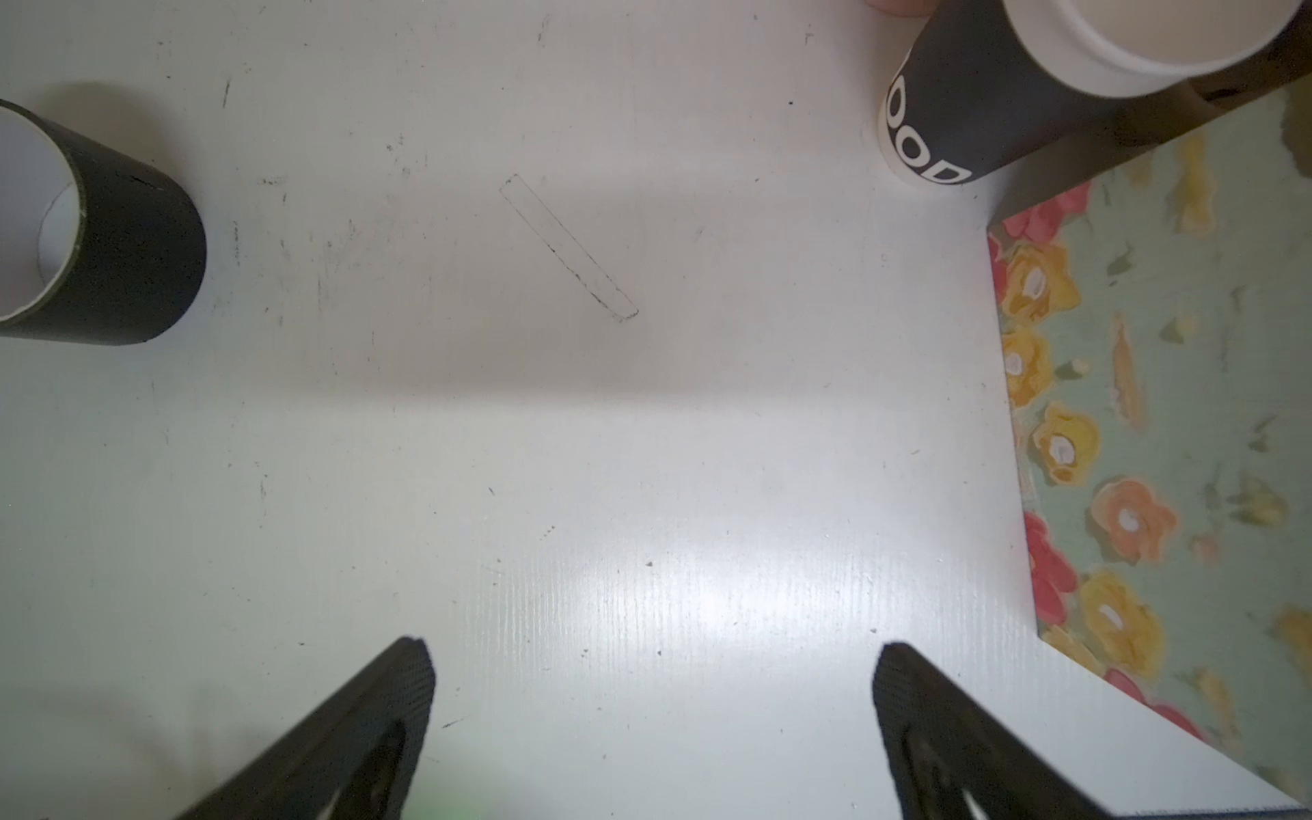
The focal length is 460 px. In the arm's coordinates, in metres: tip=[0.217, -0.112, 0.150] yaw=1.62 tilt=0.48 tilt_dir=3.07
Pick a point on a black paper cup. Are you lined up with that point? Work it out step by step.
Black paper cup: pixel (134, 243)
Going straight down, the gripper lands at: (632, 517)
Offset right in the picture ≈ -0.213 m
Offset up in the picture ≈ 0.121 m
Picture right, in the arm's axes = (cos(yaw), sin(yaw)) = (cos(1.62), sin(1.62)) = (-0.049, 0.999)
Picture up, in the arm's axes = (-sin(yaw), cos(yaw)) = (-0.999, -0.049)
Move = offset right × picture right + offset up × picture up = -0.213 × (-0.049, 0.999) + 0.121 × (-0.999, -0.049) = (-0.110, -0.219) m
Goal = tip + move = (0.217, -0.112) + (-0.110, -0.219) = (0.107, -0.331) m
Length of the move = √((-0.110)² + (-0.219)²) = 0.245 m
Lined up (within 0.02 m)? 0.245 ≥ 0.02, so no
